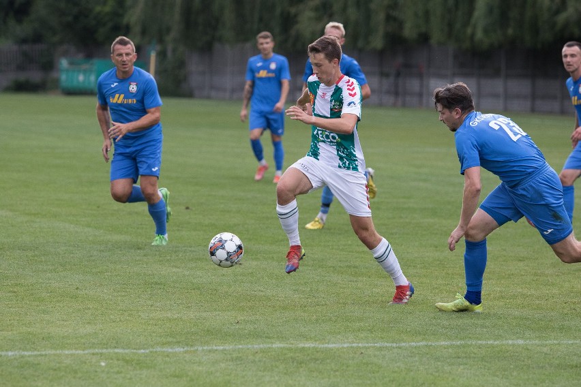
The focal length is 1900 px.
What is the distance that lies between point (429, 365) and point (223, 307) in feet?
10.6

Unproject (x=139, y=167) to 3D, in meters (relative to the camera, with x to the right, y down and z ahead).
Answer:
(-1.55, -0.27, 19.52)

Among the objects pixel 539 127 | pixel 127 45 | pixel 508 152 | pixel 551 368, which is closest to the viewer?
pixel 551 368

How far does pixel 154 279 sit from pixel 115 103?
3.76 meters

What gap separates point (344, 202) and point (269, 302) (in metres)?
0.97

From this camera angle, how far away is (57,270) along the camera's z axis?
16.9 meters

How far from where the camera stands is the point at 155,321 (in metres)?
13.2

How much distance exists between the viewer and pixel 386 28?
77250 mm

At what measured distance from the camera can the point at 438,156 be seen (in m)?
41.8

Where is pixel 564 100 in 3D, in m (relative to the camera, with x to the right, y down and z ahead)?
(10.71, -3.64, 74.31)

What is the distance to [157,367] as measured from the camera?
10937 mm

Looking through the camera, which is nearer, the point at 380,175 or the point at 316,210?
the point at 316,210

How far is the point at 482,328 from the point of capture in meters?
13.2

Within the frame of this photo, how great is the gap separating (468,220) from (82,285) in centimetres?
381

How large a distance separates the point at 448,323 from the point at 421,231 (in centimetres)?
901

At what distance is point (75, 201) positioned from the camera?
26281mm

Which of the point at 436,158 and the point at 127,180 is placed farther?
the point at 436,158

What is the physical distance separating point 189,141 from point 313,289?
105 feet

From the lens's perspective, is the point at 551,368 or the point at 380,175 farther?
the point at 380,175

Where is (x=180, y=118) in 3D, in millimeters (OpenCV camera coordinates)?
(-3756, -2546, 64812)

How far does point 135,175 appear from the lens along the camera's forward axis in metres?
19.8

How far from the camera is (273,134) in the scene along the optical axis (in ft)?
107

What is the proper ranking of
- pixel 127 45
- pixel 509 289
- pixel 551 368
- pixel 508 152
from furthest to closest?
1. pixel 127 45
2. pixel 509 289
3. pixel 508 152
4. pixel 551 368
